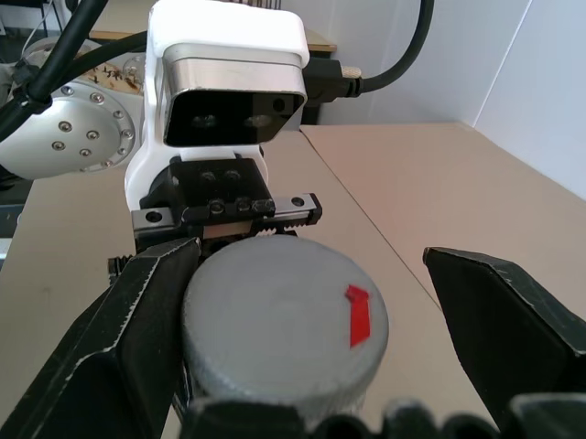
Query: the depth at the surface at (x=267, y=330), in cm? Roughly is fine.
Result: 7 centimetres
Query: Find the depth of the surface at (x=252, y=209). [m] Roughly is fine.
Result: 0.14 metres
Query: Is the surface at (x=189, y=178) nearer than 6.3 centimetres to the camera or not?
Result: no
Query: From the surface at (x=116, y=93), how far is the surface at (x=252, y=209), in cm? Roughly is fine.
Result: 10 centimetres
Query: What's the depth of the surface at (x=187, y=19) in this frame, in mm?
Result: 93 millimetres
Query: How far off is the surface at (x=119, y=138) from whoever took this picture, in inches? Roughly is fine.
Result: 8 inches
